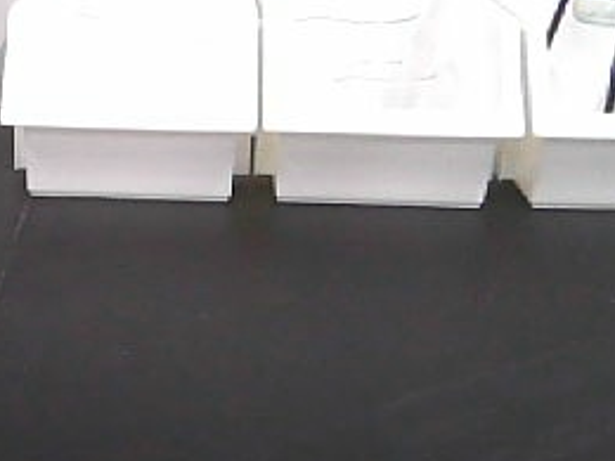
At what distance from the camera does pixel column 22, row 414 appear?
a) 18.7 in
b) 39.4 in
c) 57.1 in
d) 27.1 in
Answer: a) 18.7 in
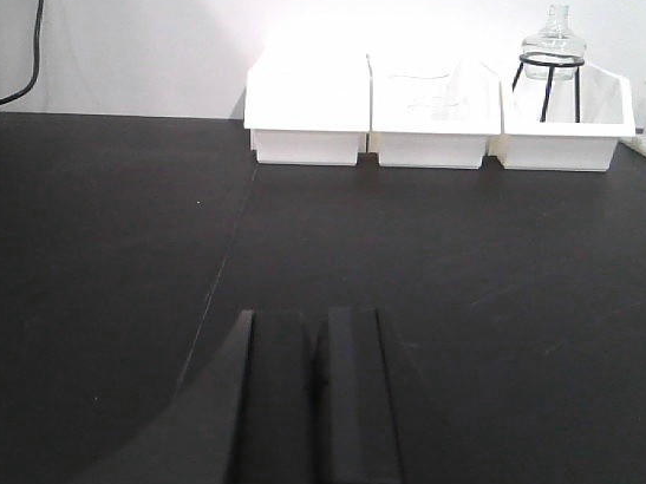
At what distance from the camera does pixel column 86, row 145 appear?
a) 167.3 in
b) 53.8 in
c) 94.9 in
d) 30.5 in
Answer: d) 30.5 in
